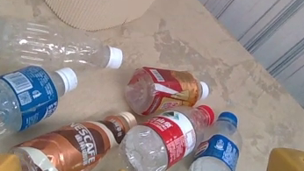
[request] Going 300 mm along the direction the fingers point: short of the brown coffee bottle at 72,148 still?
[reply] No
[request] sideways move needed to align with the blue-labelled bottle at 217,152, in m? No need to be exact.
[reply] 0.10 m to the right
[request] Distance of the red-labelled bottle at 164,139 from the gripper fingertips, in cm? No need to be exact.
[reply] 31 cm
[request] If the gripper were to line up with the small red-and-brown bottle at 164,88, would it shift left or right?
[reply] Right
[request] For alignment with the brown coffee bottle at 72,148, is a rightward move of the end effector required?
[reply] No
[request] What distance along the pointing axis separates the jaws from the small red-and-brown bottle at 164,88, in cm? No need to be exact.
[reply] 32 cm
